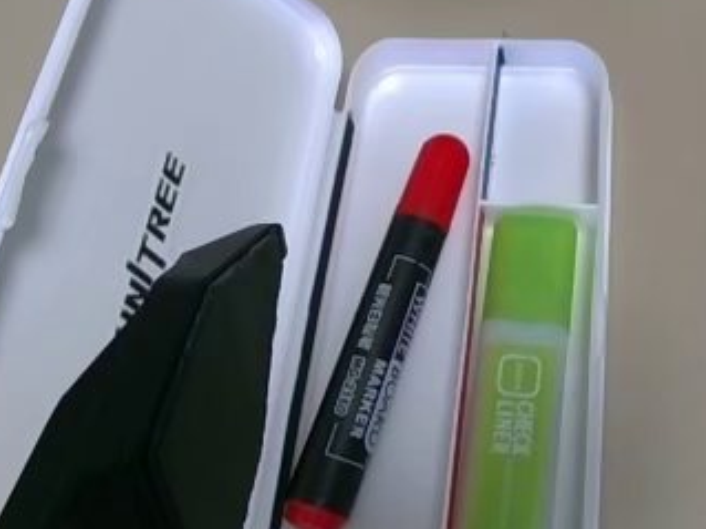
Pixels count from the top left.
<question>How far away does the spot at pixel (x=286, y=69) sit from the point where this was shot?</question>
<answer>Approximately 27.9 centimeters.</answer>
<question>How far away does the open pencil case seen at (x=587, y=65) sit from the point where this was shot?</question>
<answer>Approximately 28.0 centimeters.</answer>
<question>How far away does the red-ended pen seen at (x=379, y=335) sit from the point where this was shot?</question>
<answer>Approximately 24.8 centimeters.</answer>
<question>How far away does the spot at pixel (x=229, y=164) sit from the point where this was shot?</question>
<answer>Approximately 25.8 centimeters.</answer>
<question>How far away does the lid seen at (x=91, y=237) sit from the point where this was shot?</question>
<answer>Approximately 22.3 centimeters.</answer>
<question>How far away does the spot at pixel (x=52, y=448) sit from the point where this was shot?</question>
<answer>Approximately 8.4 centimeters.</answer>
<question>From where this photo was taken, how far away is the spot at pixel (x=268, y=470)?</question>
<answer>Approximately 24.2 centimeters.</answer>
